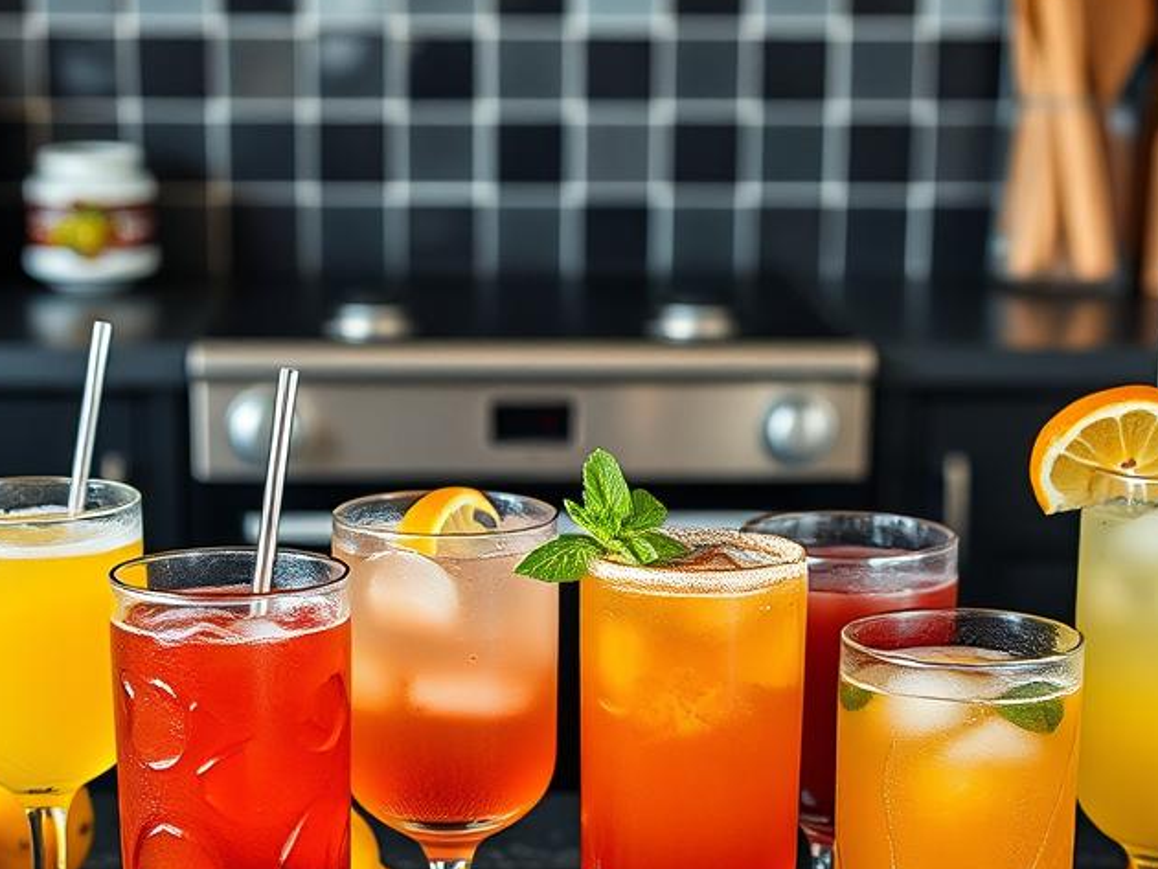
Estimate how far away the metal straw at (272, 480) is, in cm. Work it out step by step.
Edge pixels: (289, 366), (261, 596)
Physical size ~ 10.2 cm
Size in the image = sqrt((289 - 261)**2 + (596 - 366)**2) = 232 px
Focal length ~ 2410 px
Distance = focal length * physical size / size in the image = 2410 * 10.2 / 232 = 106.0 cm
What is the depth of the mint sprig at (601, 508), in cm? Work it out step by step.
Edge pixels: (523, 559), (684, 558)
Physical size ~ 7.2 cm
Size in the image = sqrt((684 - 523)**2 + (559 - 558)**2) = 161 px
Distance = focal length * physical size / size in the image = 2410 * 7.2 / 161 = 107.8 cm
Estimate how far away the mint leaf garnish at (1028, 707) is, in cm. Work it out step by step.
Edge pixels: (990, 705), (1066, 705)
Physical size ~ 3.4 cm
Size in the image = 1066 - 990 = 76 px
Distance = focal length * physical size / size in the image = 2410 * 3.4 / 76 = 107.8 cm
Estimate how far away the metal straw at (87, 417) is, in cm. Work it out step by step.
Edge pixels: (103, 320), (75, 514)
Physical size ~ 9.8 cm
Size in the image = sqrt((103 - 75)**2 + (514 - 320)**2) = 196 px
Distance = focal length * physical size / size in the image = 2410 * 9.8 / 196 = 120.5 cm
